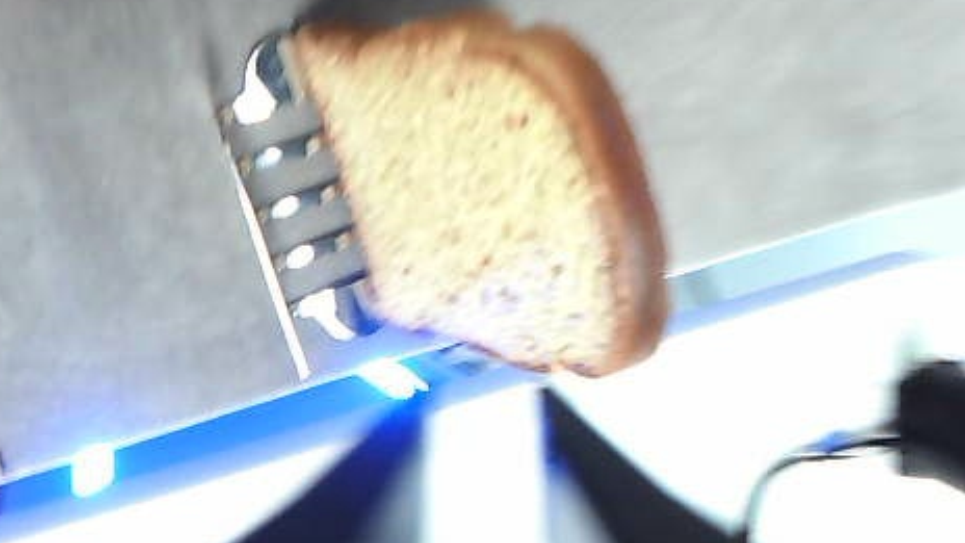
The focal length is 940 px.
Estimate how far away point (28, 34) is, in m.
0.293
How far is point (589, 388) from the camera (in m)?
0.430
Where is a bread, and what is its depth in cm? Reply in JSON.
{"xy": [479, 136], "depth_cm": 26.3}
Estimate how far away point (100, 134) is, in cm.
30.8
